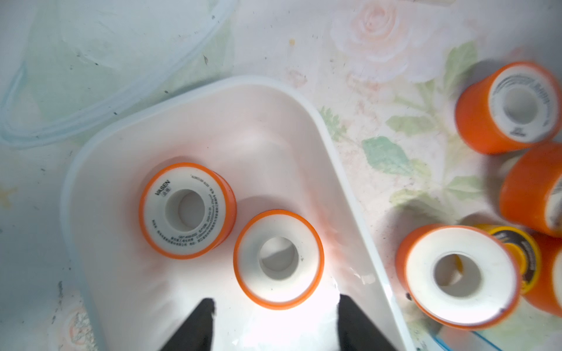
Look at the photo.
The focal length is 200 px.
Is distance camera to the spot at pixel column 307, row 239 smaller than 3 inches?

No.

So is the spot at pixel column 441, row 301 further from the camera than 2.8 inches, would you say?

Yes.

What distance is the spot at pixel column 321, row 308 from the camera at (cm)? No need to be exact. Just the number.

17

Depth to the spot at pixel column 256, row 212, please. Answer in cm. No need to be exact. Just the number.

18

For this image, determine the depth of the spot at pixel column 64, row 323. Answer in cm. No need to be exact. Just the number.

17

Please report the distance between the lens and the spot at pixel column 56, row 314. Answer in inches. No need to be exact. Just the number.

7

